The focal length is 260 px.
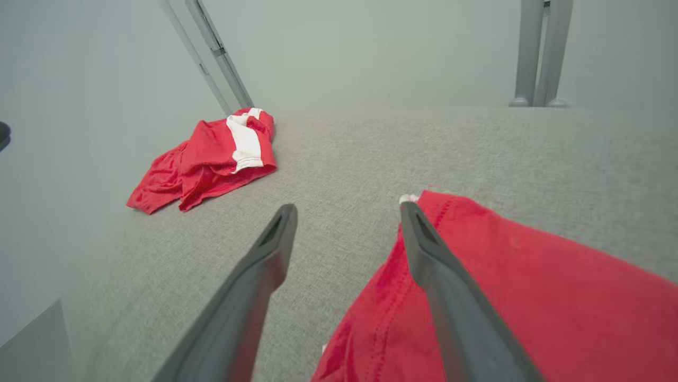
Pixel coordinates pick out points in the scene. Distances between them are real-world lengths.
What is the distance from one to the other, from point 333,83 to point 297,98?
7.93 inches

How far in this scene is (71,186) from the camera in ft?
2.54

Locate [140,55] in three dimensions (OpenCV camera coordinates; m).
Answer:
(-0.659, -0.445, 0.839)

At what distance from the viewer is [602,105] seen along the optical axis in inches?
18.91

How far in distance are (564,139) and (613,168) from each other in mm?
53

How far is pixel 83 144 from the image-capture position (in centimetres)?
77.5

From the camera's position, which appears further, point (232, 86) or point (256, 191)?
point (232, 86)

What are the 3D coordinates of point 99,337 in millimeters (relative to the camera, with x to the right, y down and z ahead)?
(-230, 142, 239)

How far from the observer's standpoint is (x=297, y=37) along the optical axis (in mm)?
795

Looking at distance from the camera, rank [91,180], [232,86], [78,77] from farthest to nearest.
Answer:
1. [232,86]
2. [91,180]
3. [78,77]

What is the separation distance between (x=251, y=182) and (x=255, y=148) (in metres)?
0.05

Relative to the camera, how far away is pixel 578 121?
0.818ft

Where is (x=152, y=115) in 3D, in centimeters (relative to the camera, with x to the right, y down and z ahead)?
(-65.5, -25.9, 90.1)

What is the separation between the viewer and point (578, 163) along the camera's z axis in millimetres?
200

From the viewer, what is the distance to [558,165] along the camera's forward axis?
204 mm

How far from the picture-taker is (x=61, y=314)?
295mm

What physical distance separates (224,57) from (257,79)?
168 mm

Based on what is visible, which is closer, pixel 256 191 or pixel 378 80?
pixel 256 191

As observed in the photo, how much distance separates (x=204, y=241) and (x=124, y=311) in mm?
98

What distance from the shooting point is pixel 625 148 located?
20.0cm

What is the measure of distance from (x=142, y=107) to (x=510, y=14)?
107.5 cm

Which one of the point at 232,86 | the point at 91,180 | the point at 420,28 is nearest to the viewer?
the point at 420,28

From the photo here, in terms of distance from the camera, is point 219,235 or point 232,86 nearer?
point 219,235
